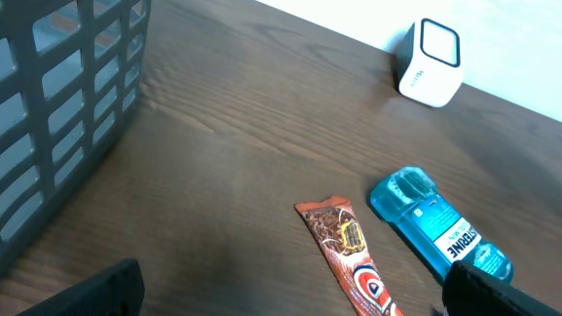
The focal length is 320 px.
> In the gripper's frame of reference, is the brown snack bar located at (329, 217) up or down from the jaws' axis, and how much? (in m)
0.084 m down
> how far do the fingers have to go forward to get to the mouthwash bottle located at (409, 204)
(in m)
0.175 m
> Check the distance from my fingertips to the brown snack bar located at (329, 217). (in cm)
17.5 cm
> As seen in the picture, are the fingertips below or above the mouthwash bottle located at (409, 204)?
below
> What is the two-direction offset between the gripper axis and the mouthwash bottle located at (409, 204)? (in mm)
109 mm right / 87 mm down
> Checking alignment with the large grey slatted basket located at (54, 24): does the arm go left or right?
left
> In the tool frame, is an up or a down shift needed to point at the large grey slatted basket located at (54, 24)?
up
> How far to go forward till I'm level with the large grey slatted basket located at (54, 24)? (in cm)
7.2 cm
